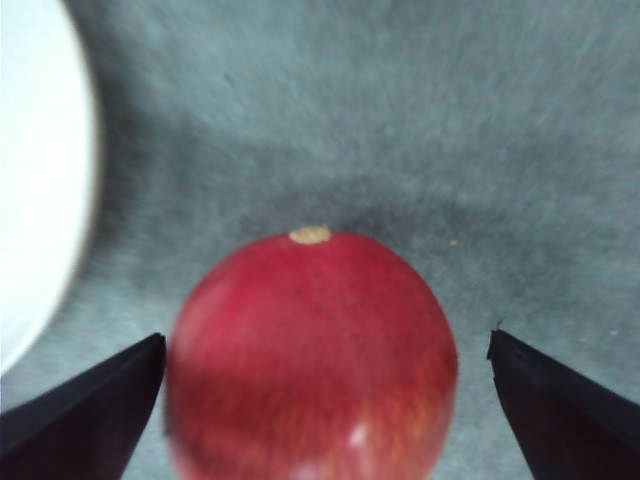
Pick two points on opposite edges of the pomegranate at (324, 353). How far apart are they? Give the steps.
Physical size ≈ 7.1 cm
Endpoints: (168, 353), (456, 353)
Size in the image = 456 − 168 = 288 px
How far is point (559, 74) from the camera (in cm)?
14.7
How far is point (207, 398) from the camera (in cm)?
9.4
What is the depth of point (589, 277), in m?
0.151
